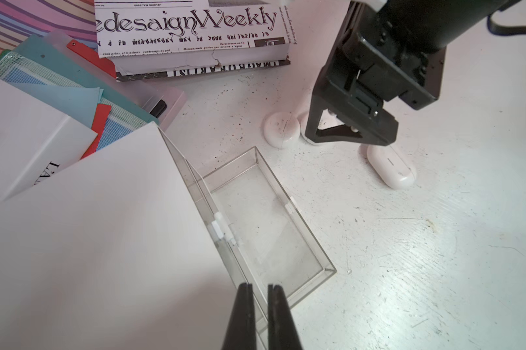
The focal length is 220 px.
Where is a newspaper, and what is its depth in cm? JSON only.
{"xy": [152, 17], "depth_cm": 28.4}
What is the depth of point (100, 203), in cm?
13.0
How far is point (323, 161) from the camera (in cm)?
29.5
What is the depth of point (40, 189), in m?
0.134
